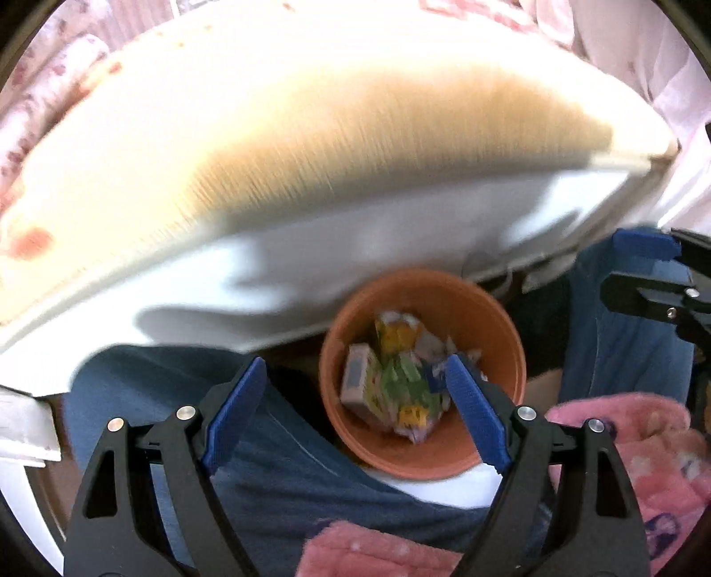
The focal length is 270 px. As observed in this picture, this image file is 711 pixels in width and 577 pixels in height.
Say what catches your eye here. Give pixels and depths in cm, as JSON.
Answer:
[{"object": "orange bin", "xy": [489, 320], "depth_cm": 31.8}, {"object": "bed", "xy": [311, 249], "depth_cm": 22.2}]

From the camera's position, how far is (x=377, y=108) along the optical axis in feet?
0.30

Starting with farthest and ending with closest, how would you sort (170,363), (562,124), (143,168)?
(170,363), (562,124), (143,168)

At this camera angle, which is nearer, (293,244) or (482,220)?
(293,244)

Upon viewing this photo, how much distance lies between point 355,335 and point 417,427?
0.582 ft

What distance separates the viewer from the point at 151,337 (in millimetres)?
271

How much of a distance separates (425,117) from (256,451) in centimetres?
20.3

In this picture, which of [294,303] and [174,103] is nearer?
[174,103]

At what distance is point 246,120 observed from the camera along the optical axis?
85 mm

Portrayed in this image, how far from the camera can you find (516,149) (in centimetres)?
12.3

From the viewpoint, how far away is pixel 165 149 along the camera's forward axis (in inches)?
3.12

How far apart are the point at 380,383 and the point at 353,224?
246mm

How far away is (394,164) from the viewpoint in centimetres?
11.5

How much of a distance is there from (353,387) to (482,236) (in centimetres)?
25.0

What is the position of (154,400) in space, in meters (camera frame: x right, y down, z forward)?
(-0.120, 0.066, 0.119)

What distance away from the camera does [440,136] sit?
0.11m

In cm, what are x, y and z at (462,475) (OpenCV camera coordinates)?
(11.6, 20.6, 23.4)

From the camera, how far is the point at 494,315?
0.31 meters
